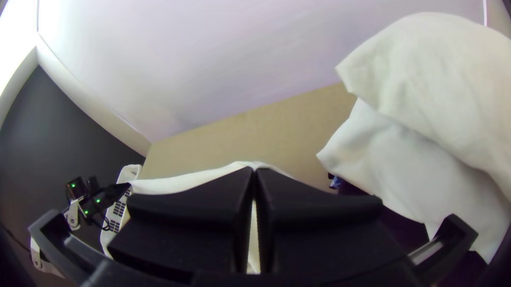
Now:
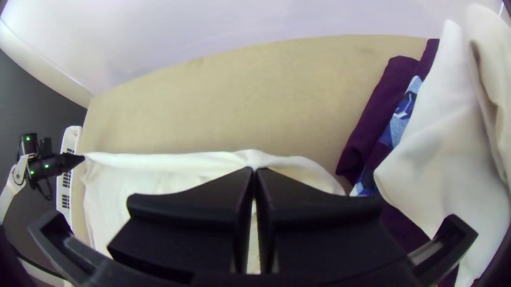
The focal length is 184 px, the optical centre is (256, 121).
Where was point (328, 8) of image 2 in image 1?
[334, 60]
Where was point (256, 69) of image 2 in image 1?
[281, 117]
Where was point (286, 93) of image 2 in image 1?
[300, 130]
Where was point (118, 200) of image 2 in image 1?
hidden
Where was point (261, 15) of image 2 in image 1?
[286, 76]
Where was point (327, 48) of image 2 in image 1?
[328, 94]
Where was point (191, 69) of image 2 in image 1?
[237, 121]
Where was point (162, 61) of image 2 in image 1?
[215, 117]
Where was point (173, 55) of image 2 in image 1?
[224, 112]
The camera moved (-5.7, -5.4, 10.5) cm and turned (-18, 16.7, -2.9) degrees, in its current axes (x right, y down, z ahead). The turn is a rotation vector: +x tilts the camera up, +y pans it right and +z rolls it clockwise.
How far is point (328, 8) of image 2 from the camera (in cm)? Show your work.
In image 1: (334, 60)
Lens distortion: too large to triangulate
Depth by eye ≈ 31.6 cm
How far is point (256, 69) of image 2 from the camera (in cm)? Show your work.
In image 1: (281, 117)
Lens distortion: small
Corrected for the turn = (281, 117) rotated by (18, -16.7, 2.9) degrees = (228, 56)
Parallax in x = 228 − 256 = -28 px
Pixels from centre = 228 − 256 = -28 px
Depth = (focal length × move right − pixels from centre × move ahead) / parallax = (184 × (-5.7) − (-28) × 10.5) / (-28) = (-1048.8 − (-294)) / (-28) = -754.8 / (-28) = 27.0 cm
